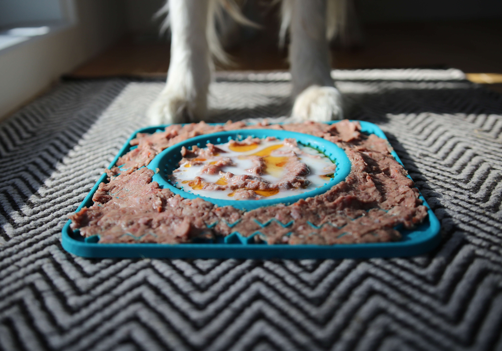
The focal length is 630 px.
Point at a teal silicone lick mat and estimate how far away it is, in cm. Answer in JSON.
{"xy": [251, 250], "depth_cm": 33.2}
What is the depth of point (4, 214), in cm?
38.3
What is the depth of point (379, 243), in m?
0.331
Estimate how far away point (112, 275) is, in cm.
32.5
